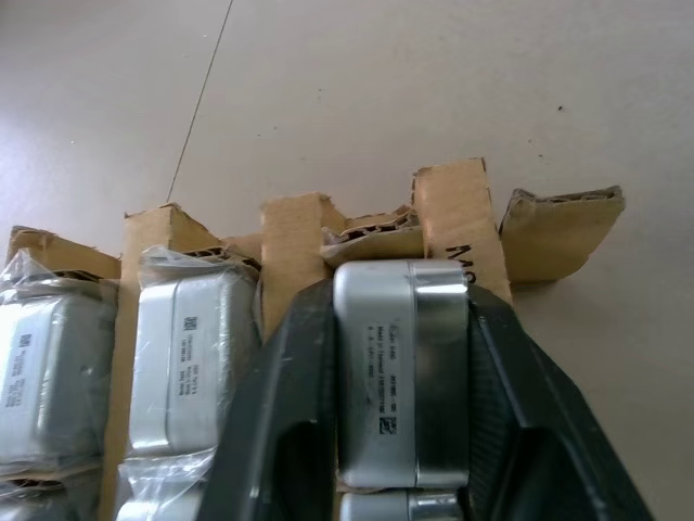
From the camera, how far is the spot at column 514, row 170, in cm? It's roughly 14.4 centimeters from the lens.
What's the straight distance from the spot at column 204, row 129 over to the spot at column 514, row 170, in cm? Approximately 12.8 centimeters.
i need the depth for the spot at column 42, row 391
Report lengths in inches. The depth is 3.8 inches.
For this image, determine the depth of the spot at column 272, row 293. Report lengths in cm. Looks like 10.3 centimeters.
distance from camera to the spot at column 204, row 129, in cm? Estimated at 18.4 centimeters.
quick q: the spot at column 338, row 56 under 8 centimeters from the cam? nope
